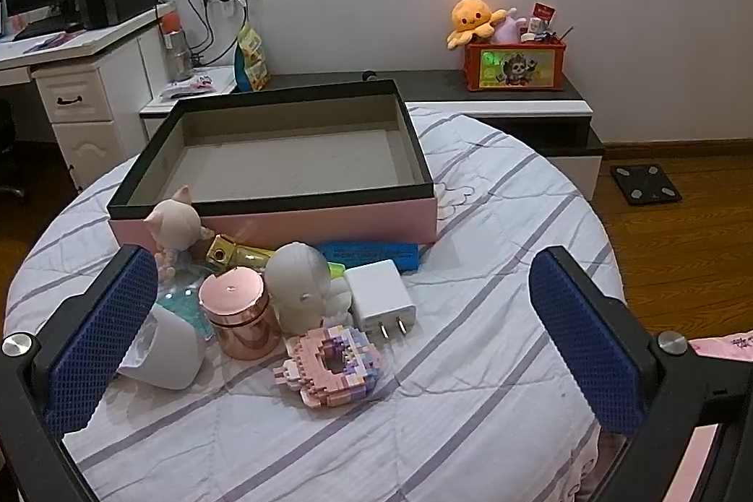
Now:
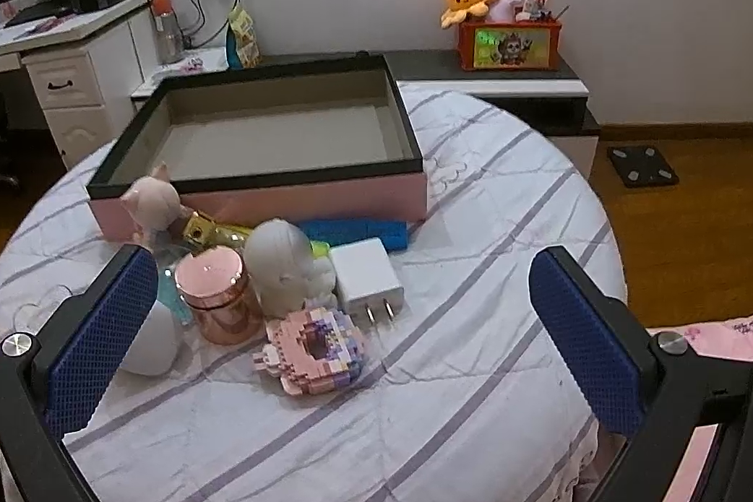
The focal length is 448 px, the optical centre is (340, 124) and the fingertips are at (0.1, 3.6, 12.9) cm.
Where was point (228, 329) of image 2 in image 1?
[249, 345]
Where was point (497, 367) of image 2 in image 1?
[504, 380]
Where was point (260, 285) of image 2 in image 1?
[280, 304]
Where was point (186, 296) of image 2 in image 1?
[209, 314]
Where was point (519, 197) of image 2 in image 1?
[525, 220]
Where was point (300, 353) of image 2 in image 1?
[319, 368]
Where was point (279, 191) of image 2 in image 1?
[295, 214]
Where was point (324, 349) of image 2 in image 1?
[342, 364]
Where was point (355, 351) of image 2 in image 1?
[371, 366]
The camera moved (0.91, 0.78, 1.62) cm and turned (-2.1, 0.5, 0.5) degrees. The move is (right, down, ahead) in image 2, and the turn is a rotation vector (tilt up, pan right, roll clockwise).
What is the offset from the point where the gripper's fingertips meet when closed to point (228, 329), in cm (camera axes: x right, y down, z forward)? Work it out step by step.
In image 1: (249, 345)
Lens distortion: too large to triangulate
Depth by eye ≈ 25.0 cm
Right of the camera ≈ -6.9 cm
Down from the camera ≈ 12.7 cm
From the fingertips = (right, down, depth) - fingertips = (-6.9, 12.7, 25.0) - (0.1, 3.6, 12.9) = (-7.0, 9.1, 12.1) cm
Between the fingers? no
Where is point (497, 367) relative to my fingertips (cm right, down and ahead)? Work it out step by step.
In image 1: (504, 380)
Lens distortion: too large to triangulate
Depth by eye ≈ 21.8 cm
Right of the camera ≈ 9.0 cm
Down from the camera ≈ 14.0 cm
From the fingertips = (right, down, depth) - fingertips = (9.0, 14.0, 21.8) - (0.1, 3.6, 12.9) = (8.9, 10.4, 8.9) cm
Between the fingers? no
